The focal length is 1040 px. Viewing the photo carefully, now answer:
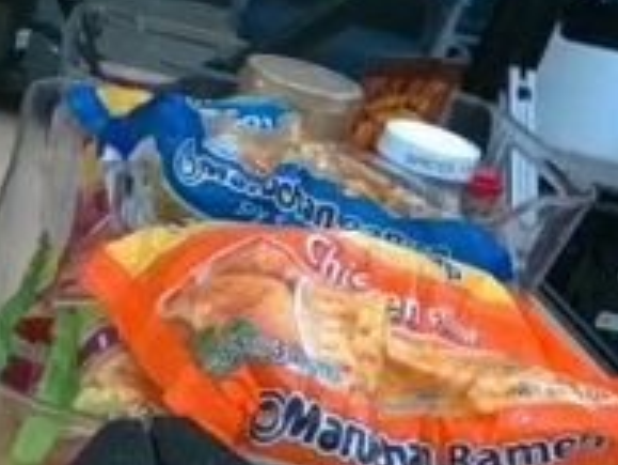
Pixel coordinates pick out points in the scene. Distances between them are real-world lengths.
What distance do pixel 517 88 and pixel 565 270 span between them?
6.72 inches

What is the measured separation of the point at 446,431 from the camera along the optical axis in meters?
0.265

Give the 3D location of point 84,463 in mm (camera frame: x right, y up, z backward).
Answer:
(-20, -20, -89)

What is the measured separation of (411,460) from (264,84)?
1.009 feet

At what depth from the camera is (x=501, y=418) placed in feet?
0.881

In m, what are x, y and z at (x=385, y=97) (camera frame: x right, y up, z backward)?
(0.038, 0.073, -0.595)

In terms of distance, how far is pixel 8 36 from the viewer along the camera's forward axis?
0.704 metres

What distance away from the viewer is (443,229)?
0.353 metres

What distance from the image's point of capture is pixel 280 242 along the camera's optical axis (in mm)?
291

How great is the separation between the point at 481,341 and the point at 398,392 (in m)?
0.040

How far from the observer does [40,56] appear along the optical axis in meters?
0.741

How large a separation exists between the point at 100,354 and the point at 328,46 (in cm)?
55.6

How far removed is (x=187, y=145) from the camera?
13.00 inches

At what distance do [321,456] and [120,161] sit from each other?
0.142 meters

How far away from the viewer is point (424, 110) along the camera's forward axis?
61.9 cm

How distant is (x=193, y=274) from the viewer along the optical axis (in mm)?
283

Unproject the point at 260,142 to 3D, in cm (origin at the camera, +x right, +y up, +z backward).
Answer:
(-1.8, 3.0, -35.9)
